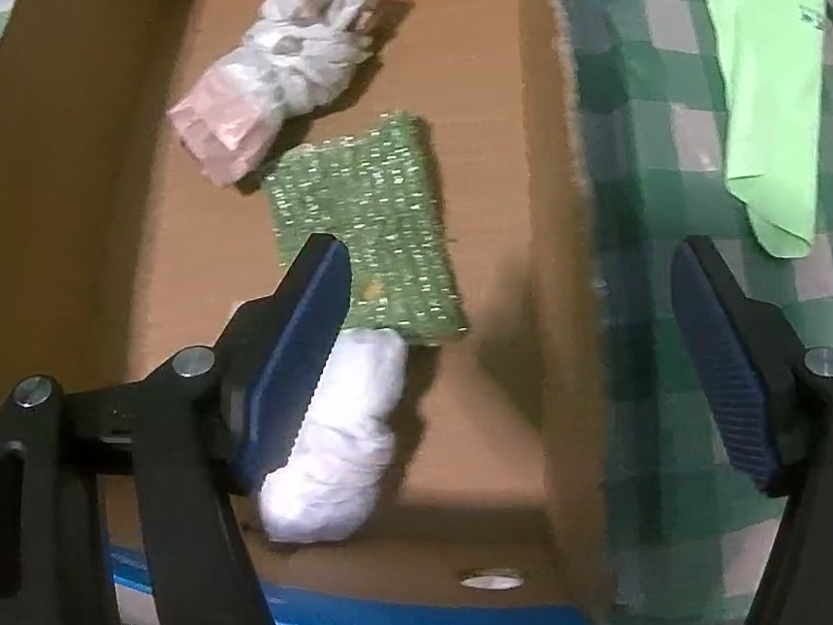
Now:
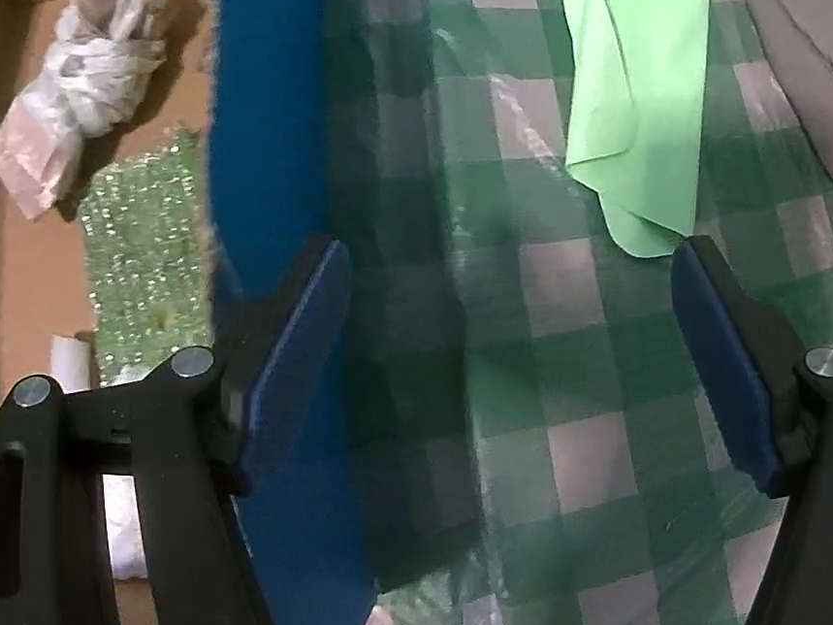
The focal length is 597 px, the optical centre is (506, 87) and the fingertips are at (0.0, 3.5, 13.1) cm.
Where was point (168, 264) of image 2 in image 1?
[379, 238]
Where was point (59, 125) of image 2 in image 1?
[266, 99]
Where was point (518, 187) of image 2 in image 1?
[691, 193]
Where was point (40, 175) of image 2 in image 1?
[235, 144]
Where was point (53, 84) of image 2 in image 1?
[264, 60]
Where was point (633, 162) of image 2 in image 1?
[770, 183]
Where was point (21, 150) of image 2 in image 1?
[216, 119]
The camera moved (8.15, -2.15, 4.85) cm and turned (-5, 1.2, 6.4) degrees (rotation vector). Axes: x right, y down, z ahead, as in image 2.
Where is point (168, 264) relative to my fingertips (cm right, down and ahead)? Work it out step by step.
Same point in image 1: (379, 238)
Lens distortion: too large to triangulate
Depth by eye ≈ 20.4 cm
Right of the camera ≈ -13.6 cm
Down from the camera ≈ 7.1 cm
Offset = (right, down, depth) − fingertips = (-13.6, 7.1, 20.4) − (0.0, 3.5, 13.1) = (-13.6, 3.6, 7.3) cm
Between the fingers? no
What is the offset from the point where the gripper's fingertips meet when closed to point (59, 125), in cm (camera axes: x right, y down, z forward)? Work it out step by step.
Same point in image 1: (266, 99)
Lens distortion: too large to triangulate
Depth by eye ≈ 20.9 cm
Right of the camera ≈ -19.8 cm
Down from the camera ≈ 1.7 cm
Offset = (right, down, depth) − fingertips = (-19.8, 1.7, 20.9) − (0.0, 3.5, 13.1) = (-19.8, -1.8, 7.8) cm
Between the fingers? no
